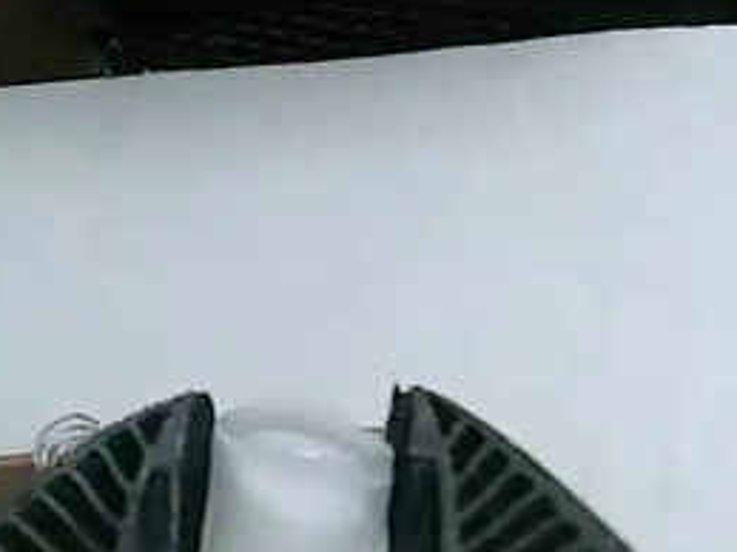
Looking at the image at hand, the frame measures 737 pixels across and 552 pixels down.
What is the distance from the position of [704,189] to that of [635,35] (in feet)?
0.304

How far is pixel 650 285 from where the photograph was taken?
18.97 inches

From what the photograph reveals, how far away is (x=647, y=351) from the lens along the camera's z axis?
464 mm

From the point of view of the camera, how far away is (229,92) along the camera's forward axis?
57.8 cm

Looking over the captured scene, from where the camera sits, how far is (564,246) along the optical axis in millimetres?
500

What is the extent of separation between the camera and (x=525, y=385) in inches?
18.20

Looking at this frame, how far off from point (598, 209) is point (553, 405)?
93mm

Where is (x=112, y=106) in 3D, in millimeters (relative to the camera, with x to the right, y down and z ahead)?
(-117, -78, 581)

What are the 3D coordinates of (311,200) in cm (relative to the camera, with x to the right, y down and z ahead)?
(-2.4, -3.1, 53.2)

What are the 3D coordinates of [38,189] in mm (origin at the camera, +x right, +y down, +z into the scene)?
(-145, -38, 557)

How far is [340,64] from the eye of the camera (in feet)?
1.901

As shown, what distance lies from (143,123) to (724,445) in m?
0.288

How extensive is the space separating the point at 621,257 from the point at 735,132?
0.079m

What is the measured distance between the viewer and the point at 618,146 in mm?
526

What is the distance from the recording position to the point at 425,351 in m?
0.478

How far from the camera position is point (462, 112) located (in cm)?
55.1
